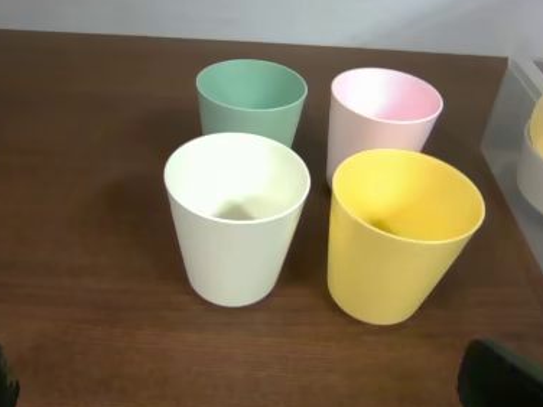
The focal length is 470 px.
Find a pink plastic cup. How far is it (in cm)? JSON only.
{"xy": [386, 106], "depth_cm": 36.1}
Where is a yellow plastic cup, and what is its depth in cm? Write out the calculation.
Pixel: (407, 204)
Opposite edges: (333, 297), (436, 160)
Apparent size = √((436 - 333)² + (297 - 160)²) = 171 px
Actual size ≈ 10.0 cm
Depth = focal length × actual size / apparent size = 470 × 10.0 / 171 = 27.5 cm
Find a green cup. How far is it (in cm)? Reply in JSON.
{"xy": [250, 90], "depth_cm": 36.6}
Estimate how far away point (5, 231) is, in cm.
33.0
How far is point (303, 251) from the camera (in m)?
0.326
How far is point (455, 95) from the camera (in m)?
0.510
